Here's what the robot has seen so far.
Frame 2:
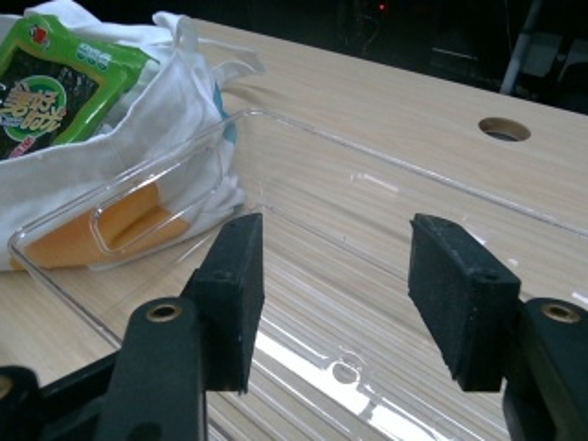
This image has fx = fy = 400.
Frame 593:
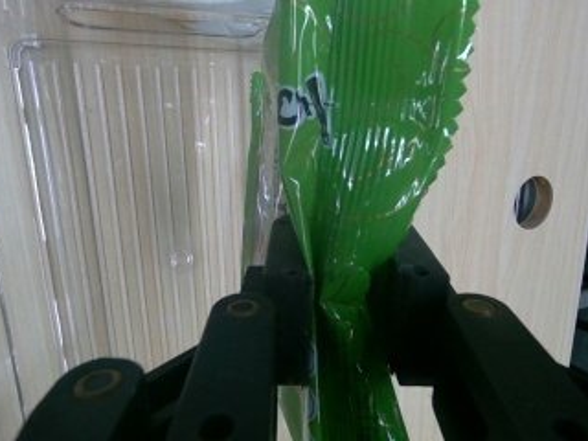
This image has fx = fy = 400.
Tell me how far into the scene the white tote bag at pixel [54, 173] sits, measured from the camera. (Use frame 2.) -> 187 millimeters
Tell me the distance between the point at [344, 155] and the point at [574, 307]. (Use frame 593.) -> 455 millimeters
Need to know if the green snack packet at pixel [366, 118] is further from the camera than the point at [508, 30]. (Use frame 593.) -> nope
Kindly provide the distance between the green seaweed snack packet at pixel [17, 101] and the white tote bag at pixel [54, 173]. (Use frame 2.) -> 143 millimeters
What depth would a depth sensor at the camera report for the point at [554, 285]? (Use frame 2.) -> 242 millimeters
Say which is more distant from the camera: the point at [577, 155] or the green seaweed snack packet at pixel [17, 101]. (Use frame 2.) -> the point at [577, 155]
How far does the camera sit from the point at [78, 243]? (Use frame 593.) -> 234 millimeters
